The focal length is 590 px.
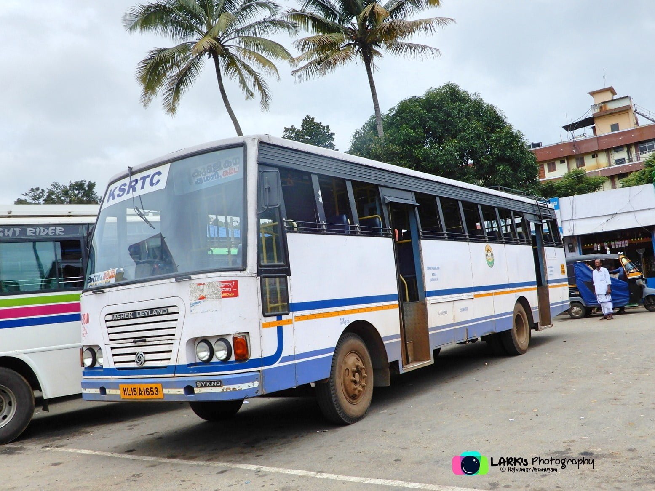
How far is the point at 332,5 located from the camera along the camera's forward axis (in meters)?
21.7

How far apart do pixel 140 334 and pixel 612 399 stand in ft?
17.8

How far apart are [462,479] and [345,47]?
61.4 ft

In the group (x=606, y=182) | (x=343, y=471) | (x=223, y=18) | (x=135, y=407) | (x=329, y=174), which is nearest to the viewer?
(x=343, y=471)

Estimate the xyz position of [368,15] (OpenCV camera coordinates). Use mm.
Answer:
(1448, -8141, 20891)

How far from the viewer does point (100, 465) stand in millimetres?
6137

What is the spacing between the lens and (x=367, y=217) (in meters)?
7.73

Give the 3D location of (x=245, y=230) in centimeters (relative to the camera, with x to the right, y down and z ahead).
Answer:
(-79, -14, 572)

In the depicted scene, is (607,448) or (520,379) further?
(520,379)

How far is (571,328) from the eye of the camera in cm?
1603

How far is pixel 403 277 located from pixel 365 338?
150cm

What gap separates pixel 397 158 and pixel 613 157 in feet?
124

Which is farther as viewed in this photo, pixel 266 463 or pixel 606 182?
pixel 606 182

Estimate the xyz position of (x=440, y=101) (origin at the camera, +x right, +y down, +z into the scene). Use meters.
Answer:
(4.49, -5.74, 23.47)

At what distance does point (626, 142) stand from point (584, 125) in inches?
363

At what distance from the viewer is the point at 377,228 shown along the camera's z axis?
780cm

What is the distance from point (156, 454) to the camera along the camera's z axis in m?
6.39

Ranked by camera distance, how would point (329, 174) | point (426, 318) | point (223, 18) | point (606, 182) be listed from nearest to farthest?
point (329, 174)
point (426, 318)
point (223, 18)
point (606, 182)

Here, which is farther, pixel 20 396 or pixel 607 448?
pixel 20 396

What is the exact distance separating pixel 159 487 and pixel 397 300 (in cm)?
403

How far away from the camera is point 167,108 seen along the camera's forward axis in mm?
18906

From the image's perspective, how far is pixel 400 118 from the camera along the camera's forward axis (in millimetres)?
23609

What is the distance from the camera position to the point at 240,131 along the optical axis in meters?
19.0
